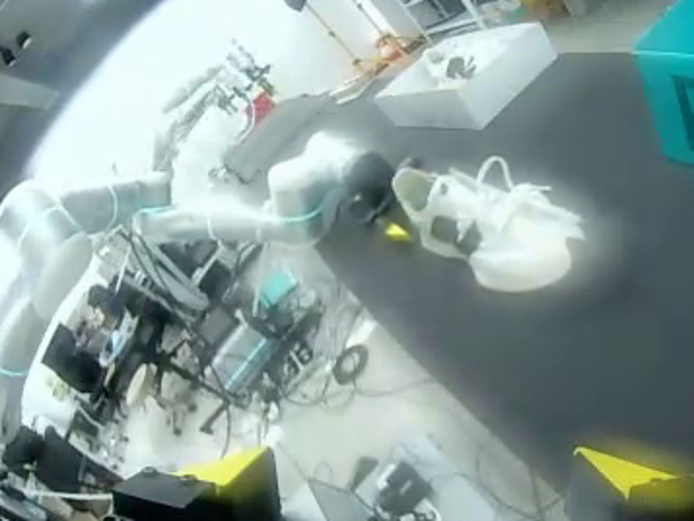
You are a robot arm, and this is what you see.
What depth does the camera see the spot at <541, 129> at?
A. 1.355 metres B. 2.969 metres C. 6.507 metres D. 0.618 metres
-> D
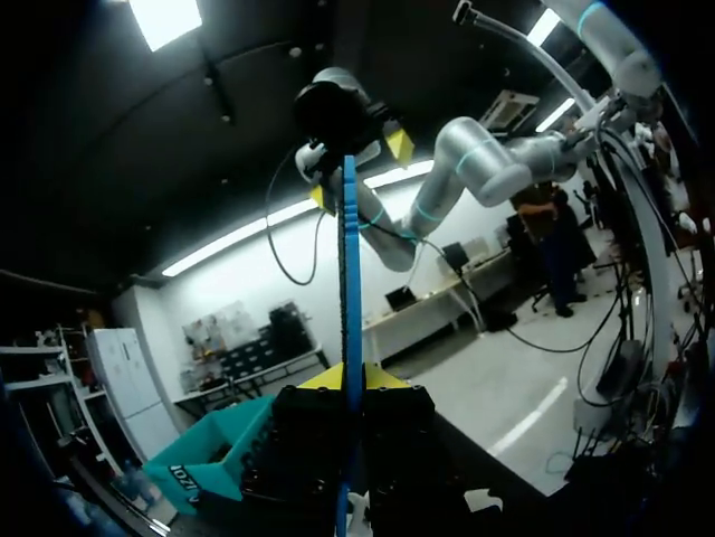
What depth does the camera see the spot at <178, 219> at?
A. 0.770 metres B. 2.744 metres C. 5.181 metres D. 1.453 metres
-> B
